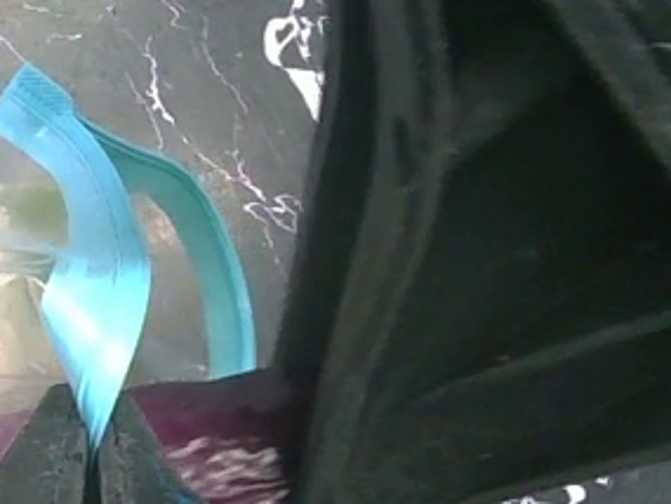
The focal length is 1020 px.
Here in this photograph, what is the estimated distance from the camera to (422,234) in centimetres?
12.8

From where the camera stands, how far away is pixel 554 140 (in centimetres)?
12.5

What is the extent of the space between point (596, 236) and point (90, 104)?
0.854ft

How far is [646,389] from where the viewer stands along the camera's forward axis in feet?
0.497

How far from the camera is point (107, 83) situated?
0.367 metres

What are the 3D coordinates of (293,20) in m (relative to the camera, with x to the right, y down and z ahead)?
(-0.018, -0.091, 0.409)

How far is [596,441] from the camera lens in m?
0.154

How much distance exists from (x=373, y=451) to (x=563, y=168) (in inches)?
2.06

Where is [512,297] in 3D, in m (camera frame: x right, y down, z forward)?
(0.022, 0.006, 0.141)

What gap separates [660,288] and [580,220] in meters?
0.013

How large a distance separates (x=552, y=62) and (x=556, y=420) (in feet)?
0.197

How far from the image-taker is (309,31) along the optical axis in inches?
16.18

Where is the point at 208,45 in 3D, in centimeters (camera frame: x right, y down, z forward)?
(-4.9, -7.8, 38.9)

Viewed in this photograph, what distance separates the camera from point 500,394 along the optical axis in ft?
0.499

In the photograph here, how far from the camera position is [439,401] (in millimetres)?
152

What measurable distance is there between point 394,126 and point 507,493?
2.60 inches

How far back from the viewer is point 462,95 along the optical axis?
11.7 centimetres
